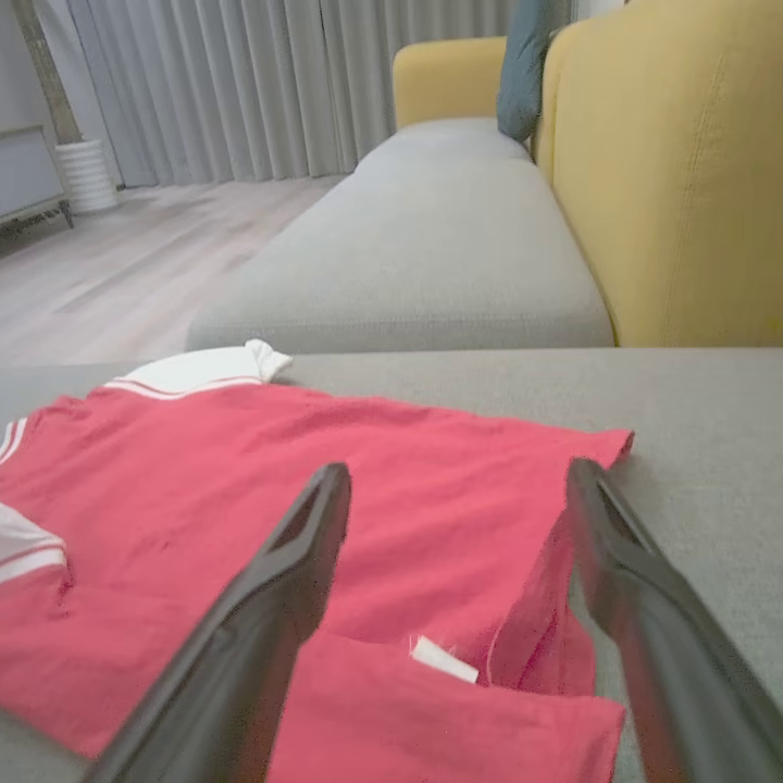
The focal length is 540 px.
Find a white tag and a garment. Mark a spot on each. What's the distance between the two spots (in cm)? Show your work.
White tag: at (427, 650), depth ≈ 20.5 cm
Garment: at (50, 569), depth ≈ 26.0 cm
Difference in the image plane ≈ 18.9 cm
Depth difference = 26.0 - 20.5 = 5.5 cm
Straight-line distance = sqrt(difference in the image plane^2 + depth difference^2) = sqrt(18.9^2 + 5.5^2) = 19.7 cm
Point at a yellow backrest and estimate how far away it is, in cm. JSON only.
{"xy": [770, 137], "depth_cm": 46.2}
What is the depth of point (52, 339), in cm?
153.3
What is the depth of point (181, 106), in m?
3.386
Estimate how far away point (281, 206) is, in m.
2.869
